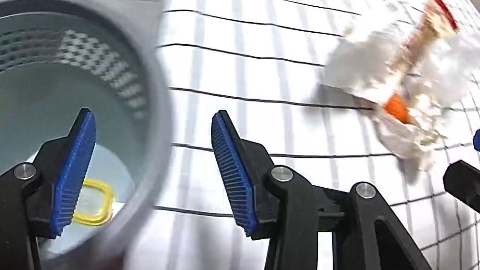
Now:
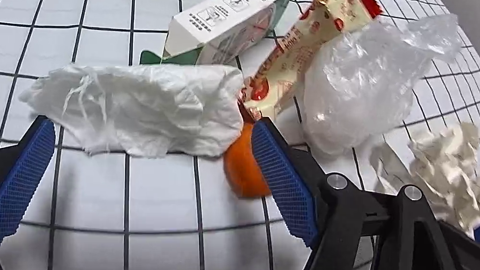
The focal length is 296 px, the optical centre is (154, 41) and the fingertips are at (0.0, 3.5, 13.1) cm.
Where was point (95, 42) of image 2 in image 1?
[286, 37]
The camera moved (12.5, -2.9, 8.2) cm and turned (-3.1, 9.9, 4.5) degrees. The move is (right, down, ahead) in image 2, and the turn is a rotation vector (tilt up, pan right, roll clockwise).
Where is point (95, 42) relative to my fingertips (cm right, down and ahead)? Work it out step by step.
Same point in image 1: (286, 37)
Lens distortion: too large to triangulate
Depth by eye: about 21.1 cm
Right of the camera = (x - centre x) * depth / focal length = (95 - 154) * 21.1 / 296 = -4.2 cm
Down from the camera = (y - centre y) * depth / focal length = (42 - 41) * 21.1 / 296 = 0.1 cm
Offset = (right, down, depth) - fingertips = (-4.2, 0.1, 21.1) - (0.0, 3.5, 13.1) = (-4.2, -3.4, 8.0) cm
Would the fingertips close on that exact spot? no
